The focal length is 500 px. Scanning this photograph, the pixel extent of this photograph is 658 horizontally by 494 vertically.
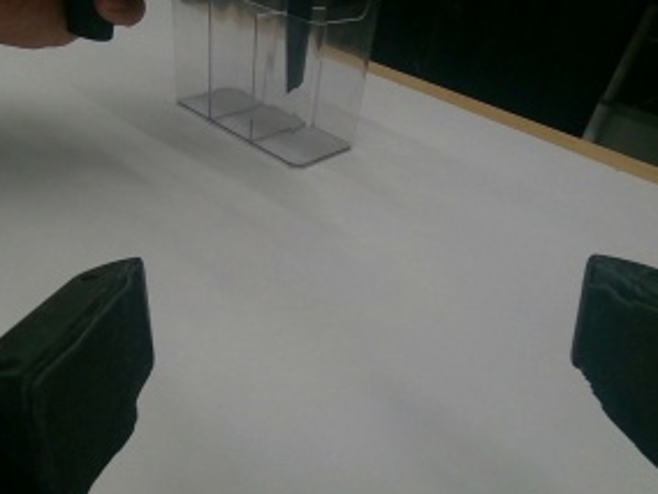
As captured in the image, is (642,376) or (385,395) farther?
(385,395)

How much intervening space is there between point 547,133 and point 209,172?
34.6 centimetres

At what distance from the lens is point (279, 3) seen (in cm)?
27.4

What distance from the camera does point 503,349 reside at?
21.3cm

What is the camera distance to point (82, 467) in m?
0.067

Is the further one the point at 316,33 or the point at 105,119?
the point at 105,119

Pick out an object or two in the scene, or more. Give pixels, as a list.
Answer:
- clear plastic holder (276,68)

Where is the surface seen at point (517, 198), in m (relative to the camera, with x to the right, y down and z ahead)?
(0.122, -0.031, 0.327)

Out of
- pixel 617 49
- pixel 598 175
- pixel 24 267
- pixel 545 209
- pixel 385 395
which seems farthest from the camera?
pixel 617 49

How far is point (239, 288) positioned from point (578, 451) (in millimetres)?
144

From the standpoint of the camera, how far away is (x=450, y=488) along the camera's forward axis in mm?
159

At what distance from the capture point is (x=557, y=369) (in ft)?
0.684

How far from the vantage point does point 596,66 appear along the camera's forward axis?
4.948 ft

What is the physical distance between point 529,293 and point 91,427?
0.222 metres

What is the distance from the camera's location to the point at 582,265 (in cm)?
27.5

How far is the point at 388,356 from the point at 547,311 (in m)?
0.089

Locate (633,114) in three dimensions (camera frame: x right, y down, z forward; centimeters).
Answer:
(91.6, -39.7, 152.5)

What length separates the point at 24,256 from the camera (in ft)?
0.700
